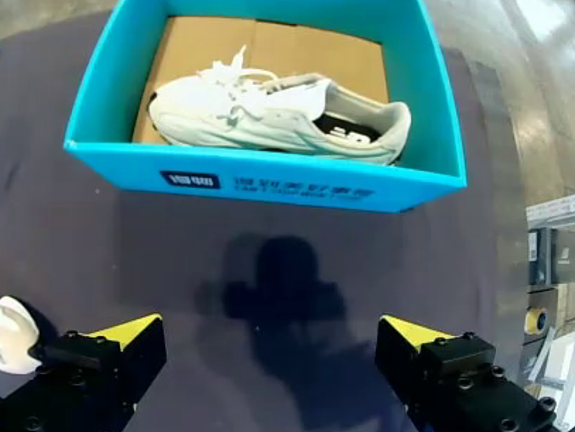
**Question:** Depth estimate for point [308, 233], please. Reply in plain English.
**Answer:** Point [308, 233] sits 361 millimeters from the camera.

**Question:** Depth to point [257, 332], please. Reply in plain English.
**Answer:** By my estimate, point [257, 332] is 333 millimeters from the camera.

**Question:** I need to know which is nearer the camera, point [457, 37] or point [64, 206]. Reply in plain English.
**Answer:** Between point [457, 37] and point [64, 206], the one more in the foreground is point [64, 206].

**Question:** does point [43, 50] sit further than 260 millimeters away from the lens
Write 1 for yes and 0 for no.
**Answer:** 1

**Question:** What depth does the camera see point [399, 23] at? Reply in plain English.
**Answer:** The depth of point [399, 23] is 350 millimeters.

